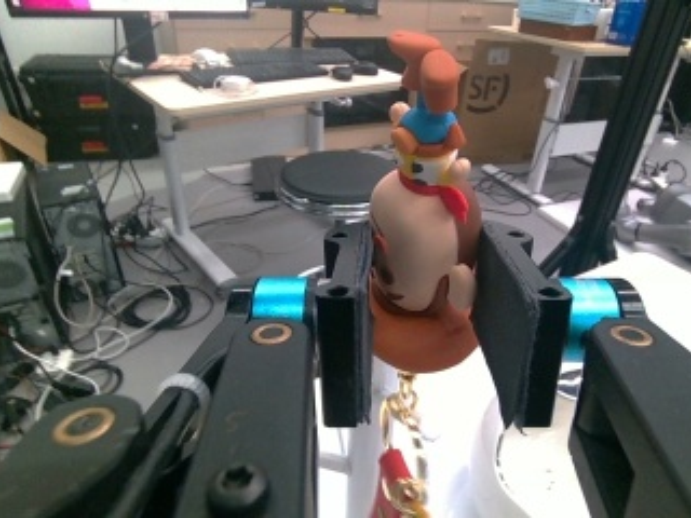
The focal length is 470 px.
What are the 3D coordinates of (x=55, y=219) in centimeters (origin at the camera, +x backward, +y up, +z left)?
(-136.2, 11.1, 80.3)

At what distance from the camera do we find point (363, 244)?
10.7cm

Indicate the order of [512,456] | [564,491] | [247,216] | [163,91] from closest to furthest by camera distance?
[564,491], [512,456], [163,91], [247,216]

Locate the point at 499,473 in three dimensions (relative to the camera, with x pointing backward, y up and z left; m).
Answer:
(-0.257, -0.121, -0.087)

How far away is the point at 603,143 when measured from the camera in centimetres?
121.1

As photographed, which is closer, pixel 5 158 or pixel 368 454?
pixel 368 454

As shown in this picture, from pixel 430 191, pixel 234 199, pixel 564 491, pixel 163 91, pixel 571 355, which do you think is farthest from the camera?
pixel 234 199

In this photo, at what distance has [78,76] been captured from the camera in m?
2.183

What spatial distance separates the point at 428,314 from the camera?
12.3 centimetres

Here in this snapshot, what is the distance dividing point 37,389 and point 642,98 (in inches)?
65.18

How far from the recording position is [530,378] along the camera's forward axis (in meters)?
0.082

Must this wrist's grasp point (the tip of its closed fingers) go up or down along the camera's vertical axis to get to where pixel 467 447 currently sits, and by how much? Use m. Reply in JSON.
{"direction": "down", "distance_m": 0.140}

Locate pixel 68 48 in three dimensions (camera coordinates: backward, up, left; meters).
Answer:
(-2.373, 1.023, 1.341)

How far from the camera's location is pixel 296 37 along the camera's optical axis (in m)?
1.860

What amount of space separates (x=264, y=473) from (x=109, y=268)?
1.615 m

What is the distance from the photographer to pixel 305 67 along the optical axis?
58.74 inches

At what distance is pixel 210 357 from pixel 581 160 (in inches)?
118.46

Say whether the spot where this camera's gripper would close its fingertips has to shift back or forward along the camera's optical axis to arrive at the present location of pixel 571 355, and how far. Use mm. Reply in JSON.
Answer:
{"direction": "back", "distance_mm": 30}

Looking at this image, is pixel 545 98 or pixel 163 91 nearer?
pixel 163 91

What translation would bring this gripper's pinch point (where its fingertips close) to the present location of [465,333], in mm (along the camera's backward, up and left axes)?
(-10, -12, -13)

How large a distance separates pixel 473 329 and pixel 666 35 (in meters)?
1.266

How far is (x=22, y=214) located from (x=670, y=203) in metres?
2.126

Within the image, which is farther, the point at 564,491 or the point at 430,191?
the point at 564,491

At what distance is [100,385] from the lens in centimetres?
122.4

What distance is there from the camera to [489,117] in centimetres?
239.0

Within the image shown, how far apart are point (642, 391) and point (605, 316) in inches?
0.99

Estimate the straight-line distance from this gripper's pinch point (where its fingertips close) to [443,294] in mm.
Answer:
9
